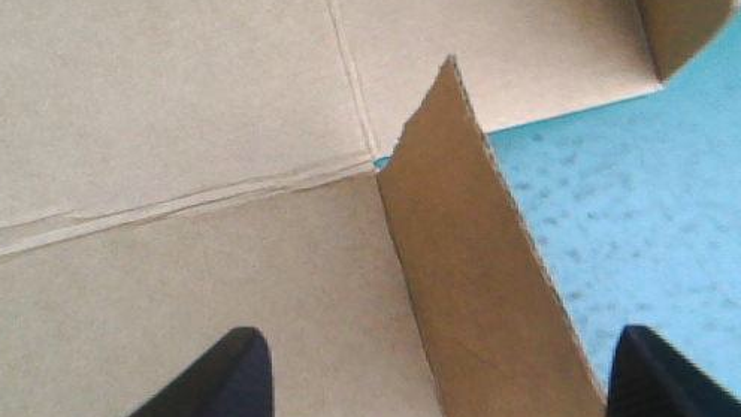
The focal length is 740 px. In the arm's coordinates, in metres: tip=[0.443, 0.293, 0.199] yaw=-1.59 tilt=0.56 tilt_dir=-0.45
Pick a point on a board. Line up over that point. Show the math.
Board: pixel (132, 41)
Going straight down, the gripper lands at: (340, 335)
Offset right in the picture ≈ -0.066 m
Offset up in the picture ≈ 0.087 m
Picture right, in the arm's axes = (cos(yaw), sin(yaw)) = (cos(-1.59), sin(-1.59)) = (-0.019, -1.000)
Picture up, in the arm's axes = (-sin(yaw), cos(yaw)) = (1.000, -0.019)
Move = offset right × picture right + offset up × picture up = -0.066 × (-0.019, -1.000) + 0.087 × (1.000, -0.019) = (0.088, 0.064) m
Goal = tip + move = (0.443, 0.293) + (0.088, 0.064) = (0.531, 0.357) m
Distance to move = √(0.088² + 0.064²) = 0.109 m
Lined up before the move (within 0.02 m)? 0.109 ≥ 0.02, so no
